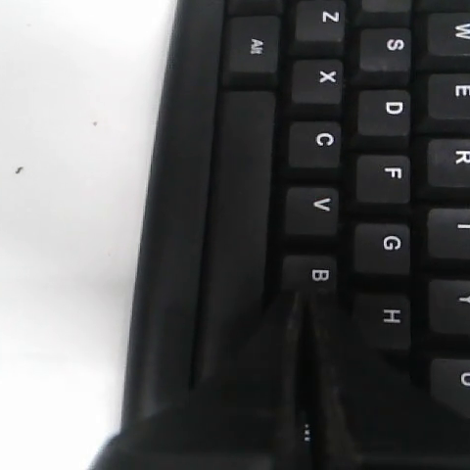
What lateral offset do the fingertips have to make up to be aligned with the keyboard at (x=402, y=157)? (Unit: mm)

27 to the right

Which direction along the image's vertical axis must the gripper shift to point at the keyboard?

up

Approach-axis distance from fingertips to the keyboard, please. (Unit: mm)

29

